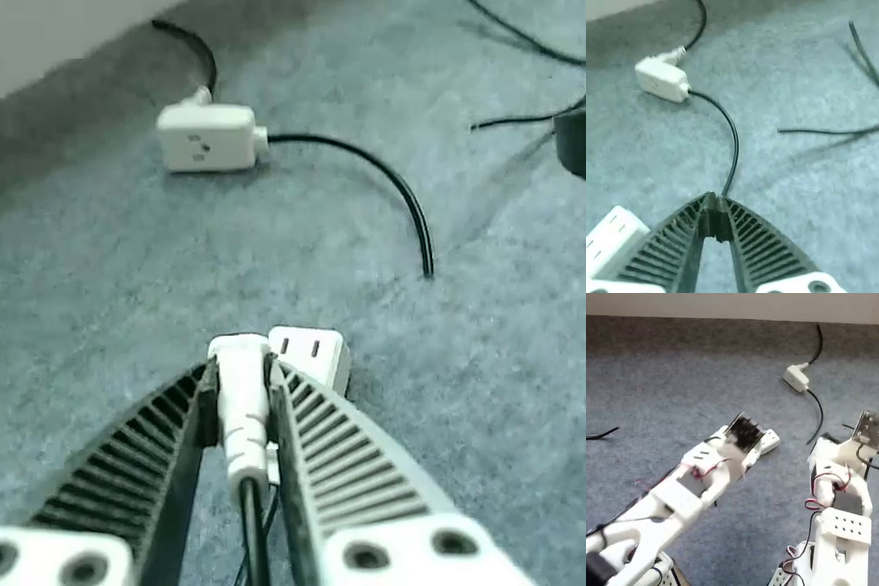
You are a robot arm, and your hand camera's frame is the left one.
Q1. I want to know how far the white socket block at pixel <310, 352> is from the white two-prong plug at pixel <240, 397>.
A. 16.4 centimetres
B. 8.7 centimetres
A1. B

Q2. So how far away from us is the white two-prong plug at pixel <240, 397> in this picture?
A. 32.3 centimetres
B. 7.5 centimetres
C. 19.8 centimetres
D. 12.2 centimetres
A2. D

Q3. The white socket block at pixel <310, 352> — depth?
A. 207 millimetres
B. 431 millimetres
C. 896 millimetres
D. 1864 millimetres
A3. A

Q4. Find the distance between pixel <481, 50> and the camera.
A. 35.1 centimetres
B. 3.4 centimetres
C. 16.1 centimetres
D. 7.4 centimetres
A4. A

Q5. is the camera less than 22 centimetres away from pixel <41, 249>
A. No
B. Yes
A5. A

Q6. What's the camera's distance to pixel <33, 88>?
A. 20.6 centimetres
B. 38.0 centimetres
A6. B

